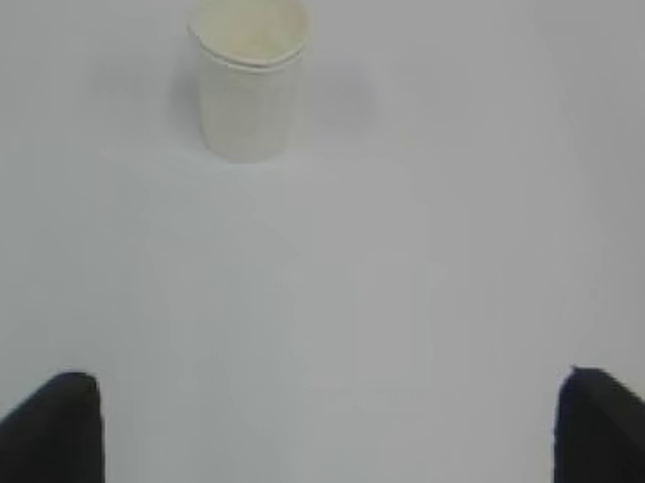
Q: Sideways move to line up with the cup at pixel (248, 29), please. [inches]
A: left 1.7
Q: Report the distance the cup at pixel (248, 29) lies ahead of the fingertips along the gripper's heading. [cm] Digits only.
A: 42.0
